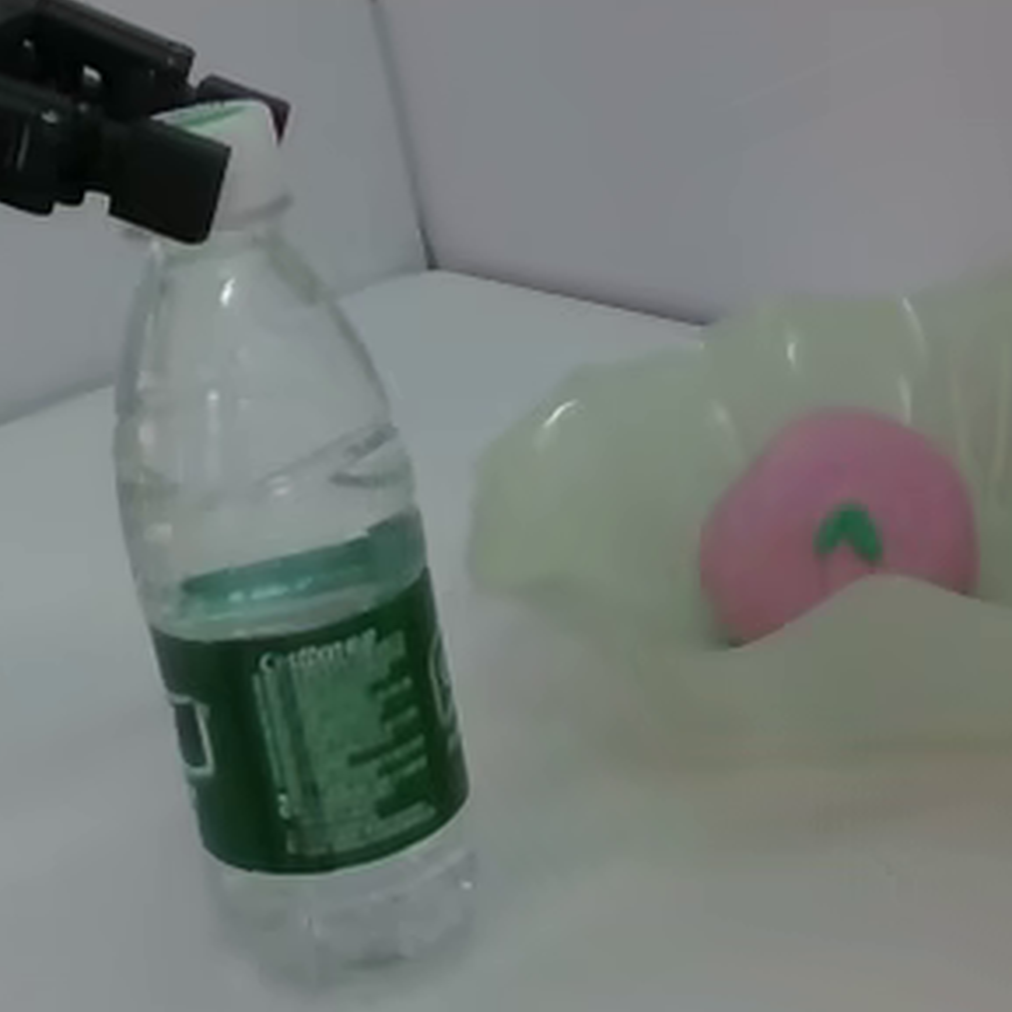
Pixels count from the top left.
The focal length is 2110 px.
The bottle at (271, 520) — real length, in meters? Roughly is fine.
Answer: I make the bottle at (271, 520) about 0.18 m.
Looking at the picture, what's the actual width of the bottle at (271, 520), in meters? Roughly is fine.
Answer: Approximately 0.06 m.
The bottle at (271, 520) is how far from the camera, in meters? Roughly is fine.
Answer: The camera is 0.42 m from the bottle at (271, 520).
